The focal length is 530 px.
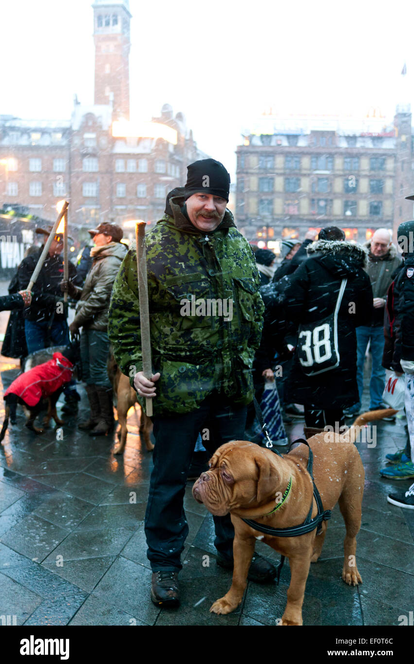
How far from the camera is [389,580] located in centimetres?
298

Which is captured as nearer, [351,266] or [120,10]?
[351,266]

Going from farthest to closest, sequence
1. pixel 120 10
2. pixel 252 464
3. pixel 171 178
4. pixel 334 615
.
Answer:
pixel 120 10
pixel 171 178
pixel 334 615
pixel 252 464

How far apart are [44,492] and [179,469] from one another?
1.81 m

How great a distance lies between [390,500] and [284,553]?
5.91ft

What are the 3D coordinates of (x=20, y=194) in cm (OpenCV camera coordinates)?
(-2035, -1494, 5786)

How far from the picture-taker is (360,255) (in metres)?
3.98

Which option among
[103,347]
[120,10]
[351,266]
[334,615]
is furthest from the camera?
[120,10]

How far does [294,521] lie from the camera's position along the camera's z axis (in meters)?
2.40

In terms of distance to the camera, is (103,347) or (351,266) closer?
(351,266)

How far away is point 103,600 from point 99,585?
150 millimetres

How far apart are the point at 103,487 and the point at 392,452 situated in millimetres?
2692

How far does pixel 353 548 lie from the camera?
118 inches

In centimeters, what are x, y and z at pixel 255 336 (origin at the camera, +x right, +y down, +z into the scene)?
(28, 3, 303)

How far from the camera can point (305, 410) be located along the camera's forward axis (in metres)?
4.14

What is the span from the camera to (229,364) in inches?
109

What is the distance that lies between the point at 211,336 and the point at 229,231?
0.63 metres

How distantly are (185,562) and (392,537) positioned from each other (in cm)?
137

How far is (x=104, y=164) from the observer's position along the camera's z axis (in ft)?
183

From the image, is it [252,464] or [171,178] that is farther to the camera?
[171,178]

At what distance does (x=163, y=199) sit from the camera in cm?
5510

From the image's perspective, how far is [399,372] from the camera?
14.6 ft

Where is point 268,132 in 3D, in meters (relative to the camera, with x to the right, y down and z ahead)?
(6.79, -21.99, 58.56)
